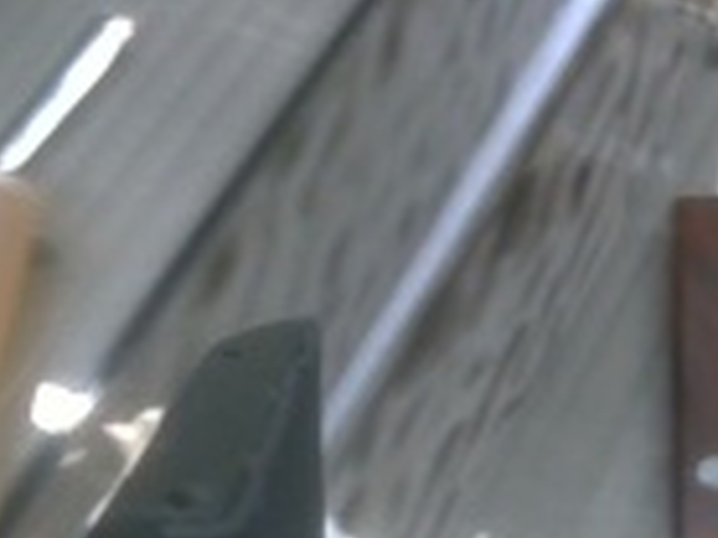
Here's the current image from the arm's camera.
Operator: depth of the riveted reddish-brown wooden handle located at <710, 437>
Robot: Estimated at 196 mm.
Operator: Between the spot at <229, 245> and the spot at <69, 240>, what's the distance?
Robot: 102 mm or so.
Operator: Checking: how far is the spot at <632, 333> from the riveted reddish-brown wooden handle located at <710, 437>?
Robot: Around 34 mm.
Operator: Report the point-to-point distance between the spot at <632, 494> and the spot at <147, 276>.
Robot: Roughly 112 mm.
